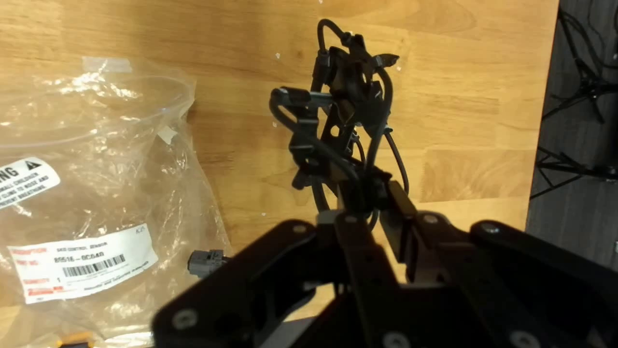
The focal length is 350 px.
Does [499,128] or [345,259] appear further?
[499,128]

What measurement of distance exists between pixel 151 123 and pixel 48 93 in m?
0.09

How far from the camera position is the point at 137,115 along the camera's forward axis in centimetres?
35.8

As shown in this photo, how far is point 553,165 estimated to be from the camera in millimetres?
1470

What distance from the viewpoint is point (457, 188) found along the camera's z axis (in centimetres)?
53.2

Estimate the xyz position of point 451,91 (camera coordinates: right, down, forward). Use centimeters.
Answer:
(19.8, -11.9, 49.8)

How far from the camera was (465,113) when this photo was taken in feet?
1.68

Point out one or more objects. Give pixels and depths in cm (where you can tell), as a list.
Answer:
- black cable (387, 92)
- long white label (85, 264): 27.8 cm
- warning label (26, 182): 24.0 cm
- boxy gray plug (205, 264)

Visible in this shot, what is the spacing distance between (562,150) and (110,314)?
1.82 meters

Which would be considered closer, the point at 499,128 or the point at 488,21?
the point at 488,21

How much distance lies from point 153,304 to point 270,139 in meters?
0.21

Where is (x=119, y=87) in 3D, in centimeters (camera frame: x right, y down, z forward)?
(-18.8, -8.7, 34.8)

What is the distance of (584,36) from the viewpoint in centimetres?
145.3

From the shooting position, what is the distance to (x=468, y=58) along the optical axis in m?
0.50

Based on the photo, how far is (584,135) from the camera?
1614 millimetres

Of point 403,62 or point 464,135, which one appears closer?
point 403,62

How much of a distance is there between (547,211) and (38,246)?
188.3cm

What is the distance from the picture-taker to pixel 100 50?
0.34 m
